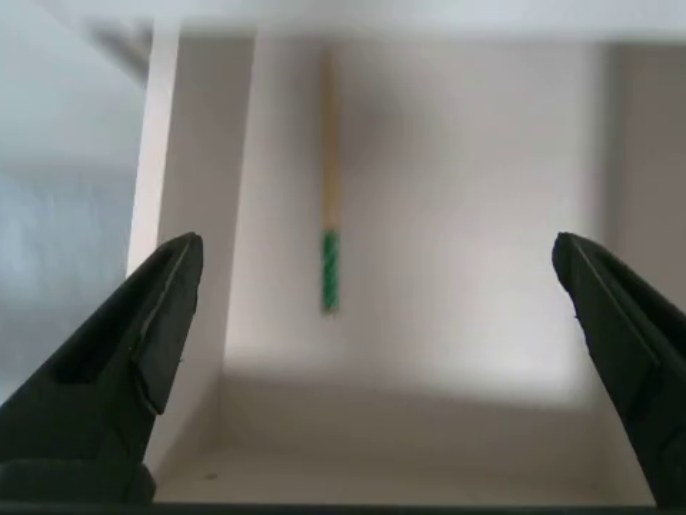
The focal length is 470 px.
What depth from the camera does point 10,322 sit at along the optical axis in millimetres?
854

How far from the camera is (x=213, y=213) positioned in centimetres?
37.6

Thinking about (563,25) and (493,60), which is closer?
(563,25)

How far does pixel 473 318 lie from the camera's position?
403mm

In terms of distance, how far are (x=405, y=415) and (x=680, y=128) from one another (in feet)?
0.959

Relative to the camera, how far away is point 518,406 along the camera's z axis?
15.41 inches

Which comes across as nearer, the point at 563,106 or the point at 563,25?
the point at 563,25

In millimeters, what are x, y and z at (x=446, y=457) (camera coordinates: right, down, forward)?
(88, 168, 395)

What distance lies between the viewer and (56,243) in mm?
850

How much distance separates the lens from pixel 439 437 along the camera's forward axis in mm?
396

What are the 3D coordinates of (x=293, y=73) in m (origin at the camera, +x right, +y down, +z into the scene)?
(-0.045, -0.169, 0.430)

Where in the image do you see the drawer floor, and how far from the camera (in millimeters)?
[492,215], 410 millimeters

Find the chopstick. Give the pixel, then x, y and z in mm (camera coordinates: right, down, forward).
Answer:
(329, 186), at (-12, -65, 431)

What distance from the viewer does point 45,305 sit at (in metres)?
0.847

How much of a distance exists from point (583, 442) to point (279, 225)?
1.039 ft

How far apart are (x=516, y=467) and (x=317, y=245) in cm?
25.3

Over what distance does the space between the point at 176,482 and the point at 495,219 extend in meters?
0.328

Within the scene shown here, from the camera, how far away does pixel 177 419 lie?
34.6 centimetres
